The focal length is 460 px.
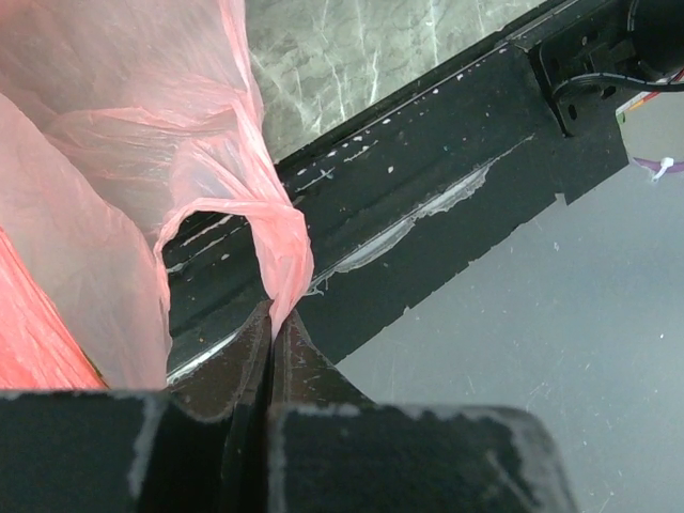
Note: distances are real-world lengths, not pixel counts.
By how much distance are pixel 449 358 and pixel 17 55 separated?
31.4 cm

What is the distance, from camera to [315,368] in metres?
0.091

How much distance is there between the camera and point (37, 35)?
213 mm

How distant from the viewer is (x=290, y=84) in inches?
10.59

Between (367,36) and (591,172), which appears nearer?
(367,36)

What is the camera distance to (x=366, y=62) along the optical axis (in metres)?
0.285

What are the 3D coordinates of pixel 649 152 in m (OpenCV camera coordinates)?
(0.238, -0.081, 0.381)

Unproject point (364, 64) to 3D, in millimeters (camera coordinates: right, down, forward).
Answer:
(13, -118, 285)

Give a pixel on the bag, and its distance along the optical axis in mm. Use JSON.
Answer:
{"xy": [92, 160], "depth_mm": 230}

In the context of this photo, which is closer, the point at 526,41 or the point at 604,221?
the point at 526,41

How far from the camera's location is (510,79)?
0.325m

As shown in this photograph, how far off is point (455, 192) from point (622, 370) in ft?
0.729

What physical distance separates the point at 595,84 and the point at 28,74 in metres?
0.354

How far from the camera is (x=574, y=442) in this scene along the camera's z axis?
388mm

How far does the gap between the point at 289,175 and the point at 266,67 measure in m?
0.063

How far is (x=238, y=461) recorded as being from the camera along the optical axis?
0.053m

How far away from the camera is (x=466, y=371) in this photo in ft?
1.108

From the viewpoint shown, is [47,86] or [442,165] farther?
[442,165]
